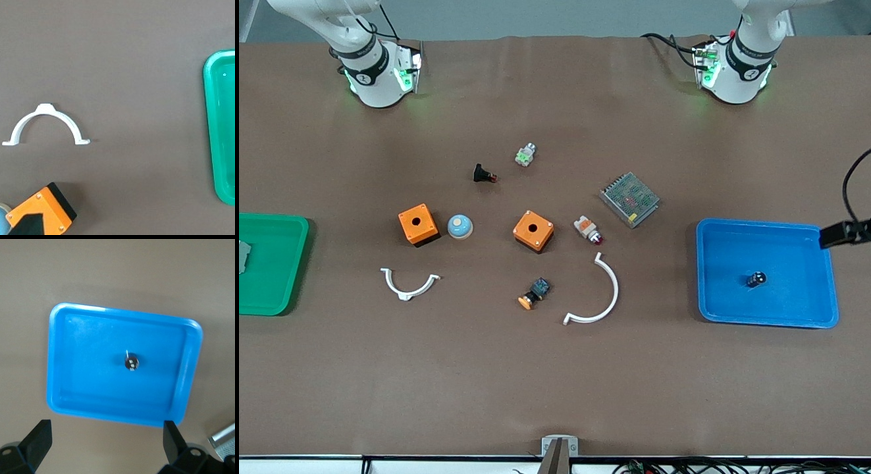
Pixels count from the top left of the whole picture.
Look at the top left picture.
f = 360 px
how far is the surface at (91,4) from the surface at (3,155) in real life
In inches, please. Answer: About 12.5 in
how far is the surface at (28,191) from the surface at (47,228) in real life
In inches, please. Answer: About 3.8 in
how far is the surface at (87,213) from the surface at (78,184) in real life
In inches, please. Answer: About 2.1 in
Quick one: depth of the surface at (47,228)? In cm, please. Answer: About 61.9 cm
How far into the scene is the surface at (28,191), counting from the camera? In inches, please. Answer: About 27.1 in
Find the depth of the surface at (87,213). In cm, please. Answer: About 67.3 cm
